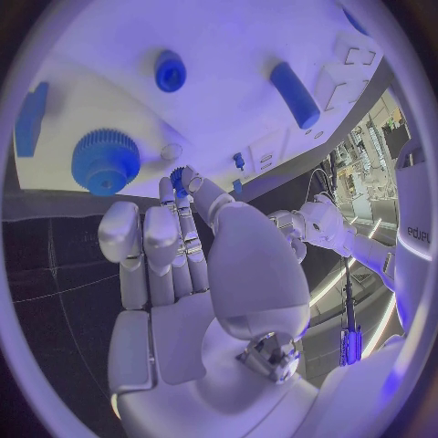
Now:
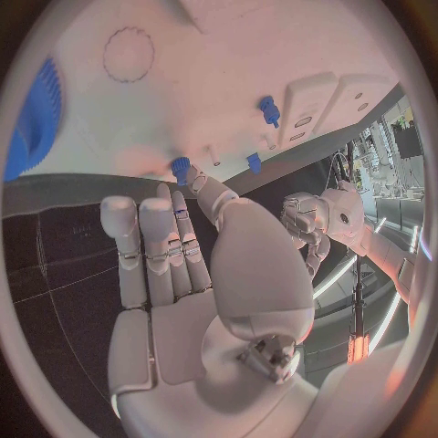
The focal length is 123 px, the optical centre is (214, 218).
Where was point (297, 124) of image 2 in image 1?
[261, 161]
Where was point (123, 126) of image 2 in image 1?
[161, 175]
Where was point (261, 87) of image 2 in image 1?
[232, 150]
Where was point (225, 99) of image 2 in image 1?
[212, 159]
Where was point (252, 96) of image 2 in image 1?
[227, 155]
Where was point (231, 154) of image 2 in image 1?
[219, 182]
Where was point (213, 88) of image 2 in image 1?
[206, 157]
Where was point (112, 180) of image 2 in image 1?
[144, 200]
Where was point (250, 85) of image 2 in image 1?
[225, 152]
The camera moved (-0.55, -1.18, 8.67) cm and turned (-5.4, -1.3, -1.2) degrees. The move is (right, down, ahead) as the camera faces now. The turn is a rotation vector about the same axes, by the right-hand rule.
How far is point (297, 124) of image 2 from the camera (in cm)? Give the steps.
In image 1: (261, 161)
Lens distortion: too large to triangulate
Depth: about 11.6 cm
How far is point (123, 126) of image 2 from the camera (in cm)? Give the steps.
In image 1: (161, 175)
Lens distortion: too large to triangulate
Depth: about 5.9 cm
